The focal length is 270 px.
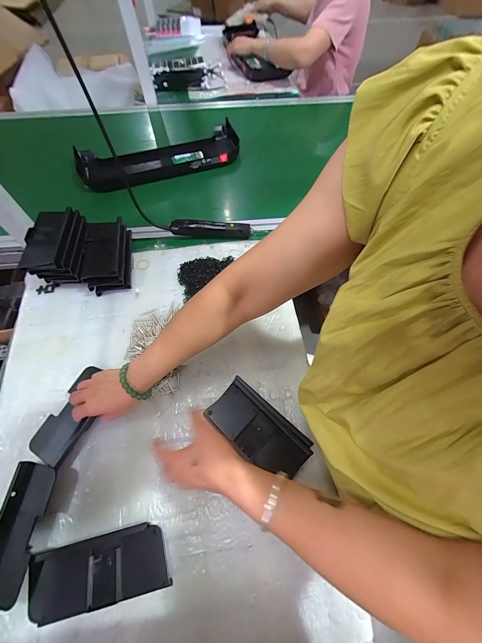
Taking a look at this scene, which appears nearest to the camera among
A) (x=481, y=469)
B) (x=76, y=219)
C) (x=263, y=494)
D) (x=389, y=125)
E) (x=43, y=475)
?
(x=481, y=469)

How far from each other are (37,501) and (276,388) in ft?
1.33

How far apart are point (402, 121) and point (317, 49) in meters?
1.15

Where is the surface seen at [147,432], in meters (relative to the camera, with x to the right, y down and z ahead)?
(-0.163, 0.193, 0.462)

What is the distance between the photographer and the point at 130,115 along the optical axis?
94.4 cm

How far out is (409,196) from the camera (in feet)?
0.57

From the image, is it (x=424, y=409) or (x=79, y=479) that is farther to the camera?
(x=79, y=479)

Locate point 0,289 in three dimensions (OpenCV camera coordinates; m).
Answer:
(-1.187, -0.159, 1.307)

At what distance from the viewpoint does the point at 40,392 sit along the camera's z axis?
48.9 centimetres

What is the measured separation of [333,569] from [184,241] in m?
0.66

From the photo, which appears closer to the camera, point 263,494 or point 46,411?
point 263,494

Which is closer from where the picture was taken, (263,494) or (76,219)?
(263,494)

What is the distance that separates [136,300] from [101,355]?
0.14 meters

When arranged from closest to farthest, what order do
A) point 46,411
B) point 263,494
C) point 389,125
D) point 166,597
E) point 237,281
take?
point 389,125, point 263,494, point 237,281, point 166,597, point 46,411

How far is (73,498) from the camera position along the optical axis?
410 mm

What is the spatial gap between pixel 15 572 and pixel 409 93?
0.66 metres

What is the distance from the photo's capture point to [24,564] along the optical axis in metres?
0.35

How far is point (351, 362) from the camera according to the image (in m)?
0.20

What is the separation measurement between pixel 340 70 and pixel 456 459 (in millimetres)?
1436

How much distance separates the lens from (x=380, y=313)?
7.14 inches

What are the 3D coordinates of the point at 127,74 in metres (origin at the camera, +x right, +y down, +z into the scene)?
(-0.553, -1.197, 1.288)

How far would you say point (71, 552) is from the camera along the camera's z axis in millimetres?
365

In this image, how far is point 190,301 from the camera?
0.37m
